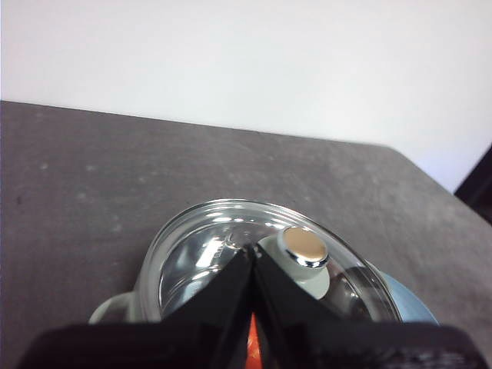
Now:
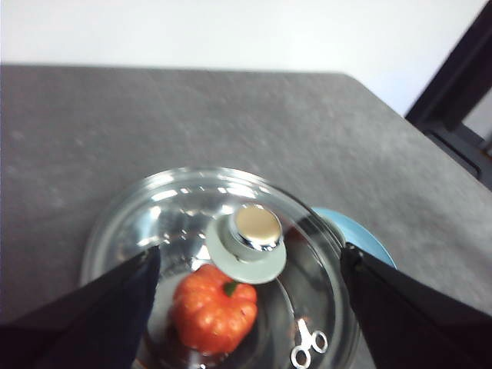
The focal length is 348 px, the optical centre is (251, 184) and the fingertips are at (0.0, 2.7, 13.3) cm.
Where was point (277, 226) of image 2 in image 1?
[323, 248]
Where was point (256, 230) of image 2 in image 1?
[303, 248]
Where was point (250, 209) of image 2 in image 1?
[298, 229]
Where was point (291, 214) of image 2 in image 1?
[338, 258]
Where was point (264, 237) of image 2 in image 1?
[310, 255]
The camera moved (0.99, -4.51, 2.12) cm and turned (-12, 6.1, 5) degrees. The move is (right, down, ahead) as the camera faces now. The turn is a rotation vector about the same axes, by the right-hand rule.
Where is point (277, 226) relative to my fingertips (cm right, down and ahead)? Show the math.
Same point in image 1: (323, 248)
Lens distortion: small
With the camera's turn undone = (323, 248) rotated by (12, -6.1, -5) degrees = (286, 169)
Shift in y = 169 - 226 = -57 px
Pixels from centre = 169 - 184 = -15 px
Depth = (focal length * move down - pixels from centre * move ahead) / shift = (348 * (-4.51) - (-15) * 2.12) / (-57) = (-1569.48 - (-31.8)) / (-57) = -1537.68 / (-57) = 27.0 cm
Right of the camera = (x - centre x) * depth / focal length = (277 - 251) * 27.0 / 348 = 2.0 cm
Down from the camera = (y - centre y) * depth / focal length = (226 - 184) * 27.0 / 348 = 3.3 cm
Offset = (right, down, depth) - fingertips = (2.0, 3.3, 27.0) - (0.0, 2.7, 13.3) = (2.0, 0.6, 13.7) cm
If I closed now, would that point be between the fingertips? no
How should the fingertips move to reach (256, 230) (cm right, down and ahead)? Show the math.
Same point in image 1: (303, 248)
Lens distortion: small
With the camera's turn undone = (303, 248) rotated by (12, -6.1, -5) degrees = (267, 171)
Shift in y = 171 - 230 = -59 px
Pixels from centre = 171 - 184 = -13 px
Depth = (focal length * move down - pixels from centre * move ahead) / shift = (348 * (-4.51) - (-13) * 2.12) / (-59) = (-1569.48 - (-27.56)) / (-59) = -1541.92 / (-59) = 26.1 cm
Right of the camera = (x - centre x) * depth / focal length = (256 - 251) * 26.1 / 348 = 0.4 cm
Down from the camera = (y - centre y) * depth / focal length = (230 - 184) * 26.1 / 348 = 3.5 cm
Offset = (right, down, depth) - fingertips = (0.4, 3.5, 26.1) - (0.0, 2.7, 13.3) = (0.4, 0.8, 12.8) cm
If I closed now, would that point be between the fingertips? no
